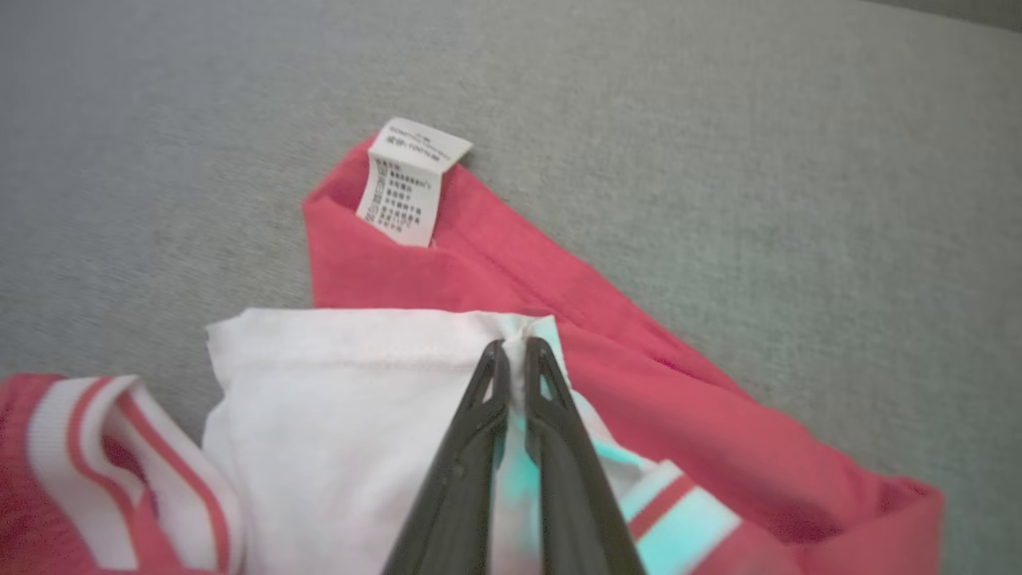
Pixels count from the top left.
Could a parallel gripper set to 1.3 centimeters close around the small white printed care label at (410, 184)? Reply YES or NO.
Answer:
NO
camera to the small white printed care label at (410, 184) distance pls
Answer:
Approx. 12.8 centimeters
